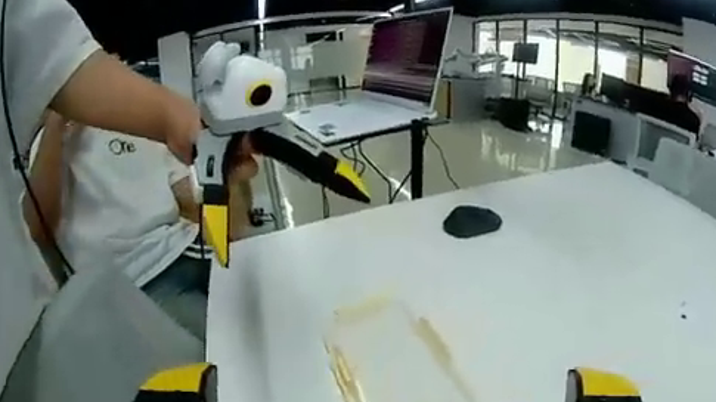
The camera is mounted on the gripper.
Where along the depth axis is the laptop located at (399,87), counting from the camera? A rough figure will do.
696 millimeters.
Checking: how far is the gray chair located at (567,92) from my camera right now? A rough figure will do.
4475 millimeters.
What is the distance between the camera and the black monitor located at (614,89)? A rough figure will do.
3304 millimeters.
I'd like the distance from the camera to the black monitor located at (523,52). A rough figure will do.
4153 millimeters.
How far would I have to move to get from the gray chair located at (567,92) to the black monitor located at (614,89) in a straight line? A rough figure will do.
1230 millimeters.
